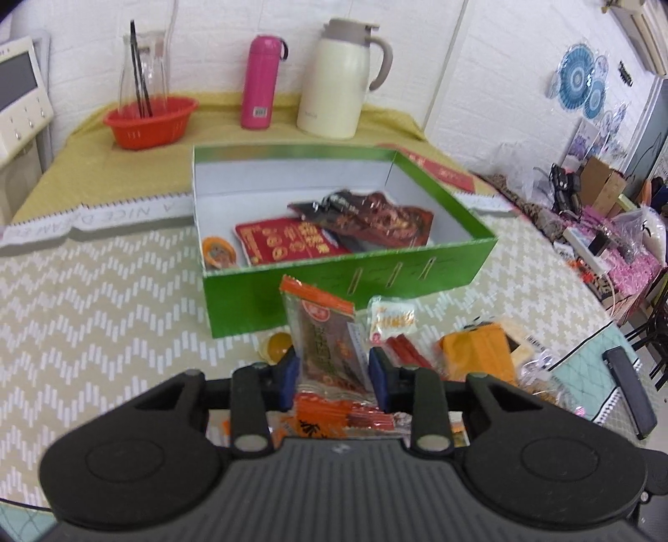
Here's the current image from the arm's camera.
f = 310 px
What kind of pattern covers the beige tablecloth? Short white zigzag-like dashes
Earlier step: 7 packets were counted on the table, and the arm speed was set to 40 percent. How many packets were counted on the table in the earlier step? 7 packets were counted on the table.
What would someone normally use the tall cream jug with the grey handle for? Keeping drinks hot and pouring them
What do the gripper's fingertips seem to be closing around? A clear snack packet with an orange top
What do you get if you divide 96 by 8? 12
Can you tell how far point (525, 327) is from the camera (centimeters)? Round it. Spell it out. Thirty-one centimetres
